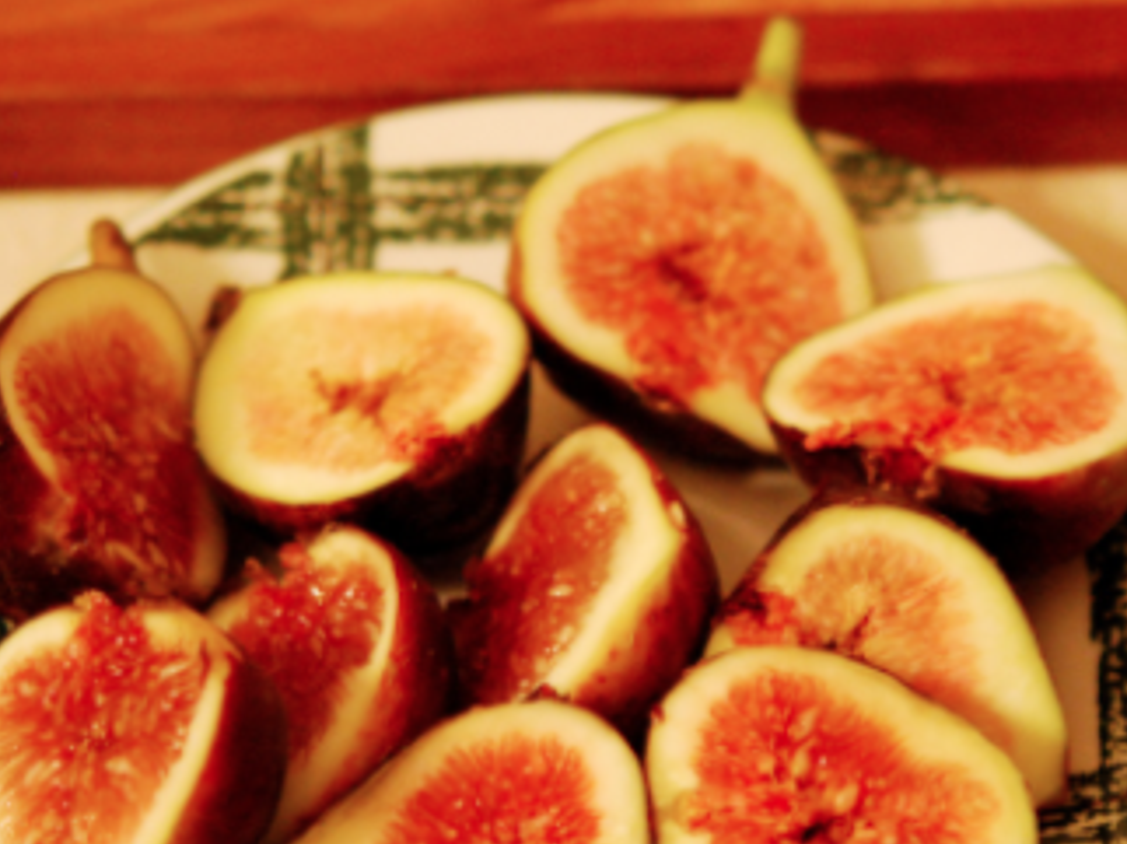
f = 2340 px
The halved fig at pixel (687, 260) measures 4.2 cm across.
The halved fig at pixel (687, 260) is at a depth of 31.8 cm.
